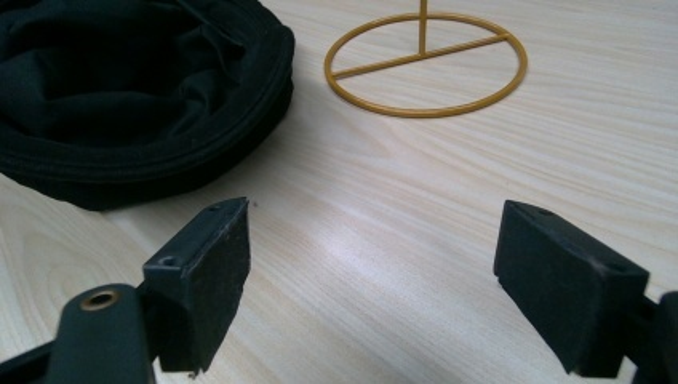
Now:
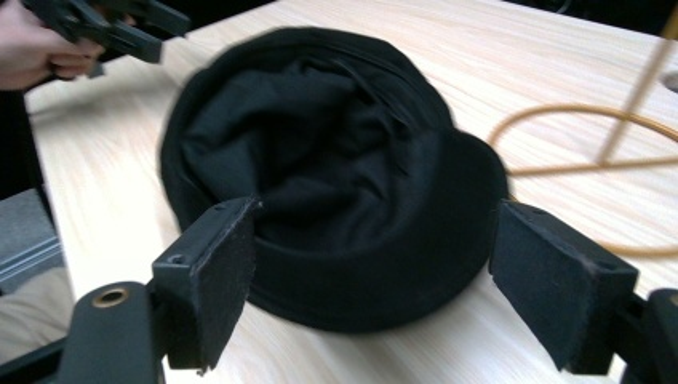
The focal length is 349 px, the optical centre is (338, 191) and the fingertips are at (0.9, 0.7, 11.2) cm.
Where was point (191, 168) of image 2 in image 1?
out of view
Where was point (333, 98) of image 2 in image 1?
[143, 16]
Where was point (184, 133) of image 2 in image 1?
out of view
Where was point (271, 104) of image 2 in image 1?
[59, 15]
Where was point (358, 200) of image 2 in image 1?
[185, 110]
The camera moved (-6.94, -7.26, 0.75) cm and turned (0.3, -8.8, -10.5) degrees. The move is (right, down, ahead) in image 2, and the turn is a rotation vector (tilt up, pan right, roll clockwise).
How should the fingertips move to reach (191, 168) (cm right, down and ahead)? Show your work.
Same point in image 1: out of view, so can't triangulate
Depth by eye ≈ 20.7 cm
Right of the camera = (x - centre x) · depth / focal length = (191 - 338) · 20.7 / 349 = -8.7 cm
Down from the camera = (y - centre y) · depth / focal length = (168 - 191) · 20.7 / 349 = -1.4 cm
Offset = (right, down, depth) - fingertips = (-8.7, -1.4, 20.7) - (0.9, 0.7, 11.2) = (-9.6, -2.1, 9.5) cm
If I closed now, would that point be between the fingertips? no
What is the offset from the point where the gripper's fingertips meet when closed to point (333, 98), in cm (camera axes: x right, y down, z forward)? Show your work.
Same point in image 1: (143, 16)
Lens distortion: small
With the camera's turn undone = (143, 16) rotated by (-0.3, 8.8, 10.5) degrees = (240, 3)
Parallax in y = 3 - 98 = -95 px
Pixels from centre = 3 - 191 = -188 px
Depth = (focal length · move down - pixels from centre · move ahead) / parallax = (349 · (-7.26) - (-188) · 0.75) / (-95) = (-2533.74 - (-141)) / (-95) = -2392.74 / (-95) = 25.2 cm
Right of the camera = (x - centre x) · depth / focal length = (333 - 338) · 25.2 / 349 = -0.4 cm
Down from the camera = (y - centre y) · depth / focal length = (98 - 191) · 25.2 / 349 = -6.7 cm
Offset = (right, down, depth) - fingertips = (-0.4, -6.7, 25.2) - (0.9, 0.7, 11.2) = (-1.3, -7.4, 14.0) cm
If I closed now, would that point be between the fingertips? no
